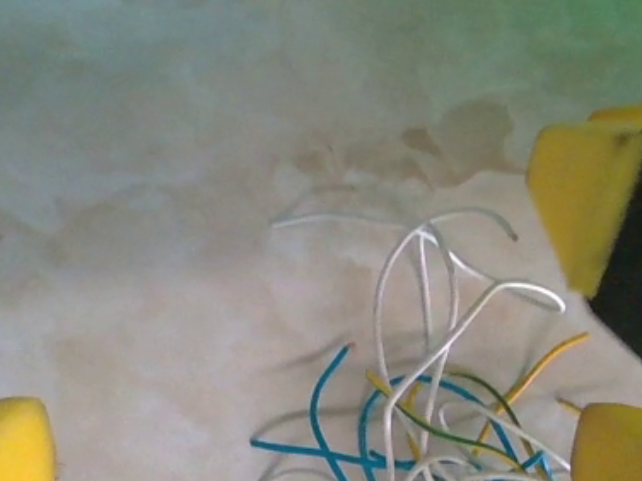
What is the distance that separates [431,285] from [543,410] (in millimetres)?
55

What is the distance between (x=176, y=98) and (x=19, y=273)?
0.217 ft

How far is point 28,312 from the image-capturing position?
0.18 m

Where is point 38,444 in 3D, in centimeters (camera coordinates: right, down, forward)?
(-3.8, 2.8, 9.3)

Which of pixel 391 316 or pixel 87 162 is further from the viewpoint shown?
pixel 391 316

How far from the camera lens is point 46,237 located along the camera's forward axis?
185 millimetres

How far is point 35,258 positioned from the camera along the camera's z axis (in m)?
0.18

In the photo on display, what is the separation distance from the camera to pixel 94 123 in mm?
189

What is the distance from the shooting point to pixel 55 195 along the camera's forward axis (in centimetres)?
18.6

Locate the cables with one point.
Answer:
(456, 457)

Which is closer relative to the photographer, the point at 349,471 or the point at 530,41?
the point at 349,471

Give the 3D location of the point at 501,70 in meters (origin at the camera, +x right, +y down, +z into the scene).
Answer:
(0.060, -0.057, 0.223)

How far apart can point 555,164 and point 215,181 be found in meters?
0.10

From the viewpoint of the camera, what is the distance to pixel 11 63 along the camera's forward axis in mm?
184

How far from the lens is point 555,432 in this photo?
22.2 cm

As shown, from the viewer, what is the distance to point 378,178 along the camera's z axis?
0.21 m

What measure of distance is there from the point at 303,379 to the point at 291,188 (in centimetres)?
5.7
